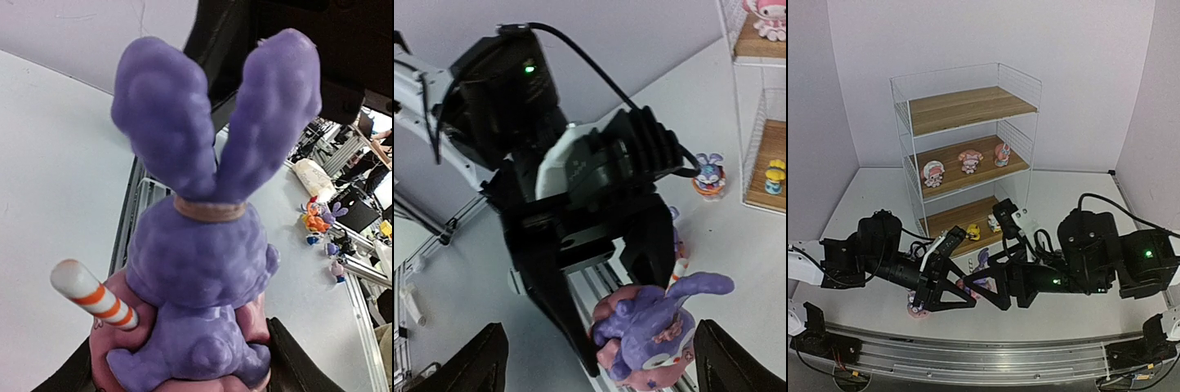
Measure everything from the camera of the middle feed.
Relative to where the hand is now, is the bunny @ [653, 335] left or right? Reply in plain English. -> Relative to the gripper, the bunny @ [653, 335] is on the right.
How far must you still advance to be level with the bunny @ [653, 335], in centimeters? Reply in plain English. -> Measured along the approach axis, the fingertips are short of the bunny @ [653, 335] by 1.0 centimeters.
